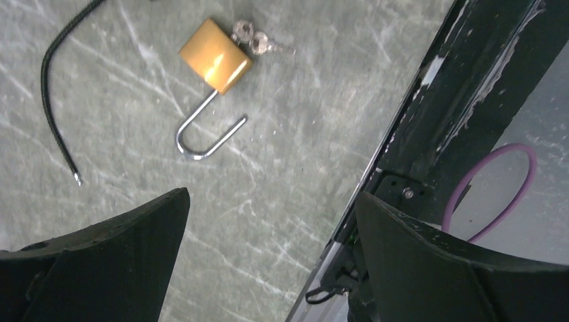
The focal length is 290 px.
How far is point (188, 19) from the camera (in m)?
0.27
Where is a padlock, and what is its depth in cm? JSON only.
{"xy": [212, 54], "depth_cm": 26.6}
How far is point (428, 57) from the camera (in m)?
0.29
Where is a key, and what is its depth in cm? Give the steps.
Pixel: (243, 29)
Endpoints: (240, 43), (246, 21)
Span in pixels = √((246 - 240)² + (43 - 21)²) = 23 px
True span ≈ 2.0 cm
Depth = focal length × true span / span in pixels = 290 × 2.0 / 23 = 25.2 cm
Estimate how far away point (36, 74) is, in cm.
28.4
